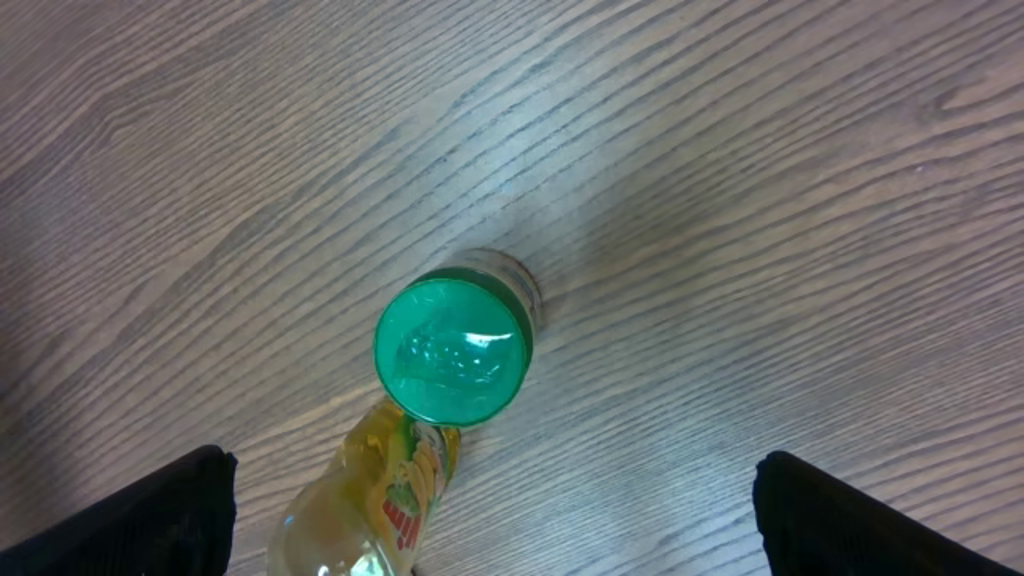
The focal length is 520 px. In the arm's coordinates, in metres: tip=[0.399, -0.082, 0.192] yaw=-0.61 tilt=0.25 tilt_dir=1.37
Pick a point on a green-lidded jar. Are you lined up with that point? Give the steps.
Green-lidded jar: at (456, 327)
Spot straight below the gripper: (545, 277)
Offset right in the image ≈ -0.033 m
Offset up in the image ≈ -0.006 m
Image right, in the arm's axes = (cos(yaw), sin(yaw)) = (cos(-0.61), sin(-0.61)) = (0.820, -0.573)
Image up, in the arm's axes = (-sin(yaw), cos(yaw)) = (0.573, 0.820)
Move = offset right × image right + offset up × image up = -0.033 × (0.820, -0.573) + (-0.006) × (0.573, 0.820) = (-0.030, 0.014) m
New position = tip + move = (0.399, -0.082) + (-0.030, 0.014) = (0.369, -0.068) m
Distance to move = √((-0.030)² + 0.014²) = 0.033 m
Lined up (within 0.02 m)? 0.033 ≥ 0.02, so no
